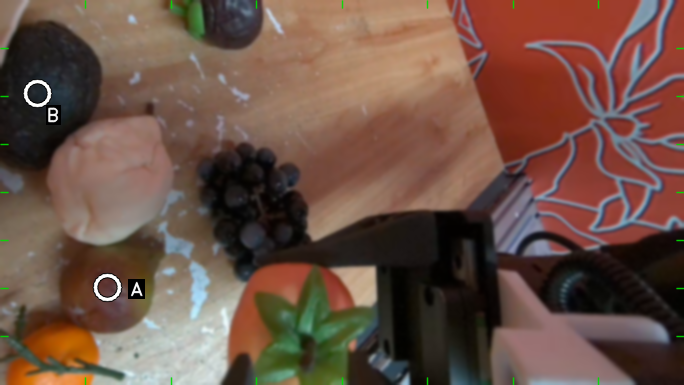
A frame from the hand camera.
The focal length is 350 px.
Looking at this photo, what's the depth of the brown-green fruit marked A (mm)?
191 millimeters
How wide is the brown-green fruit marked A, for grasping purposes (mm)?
51 millimeters
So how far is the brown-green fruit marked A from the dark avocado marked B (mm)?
103 millimeters
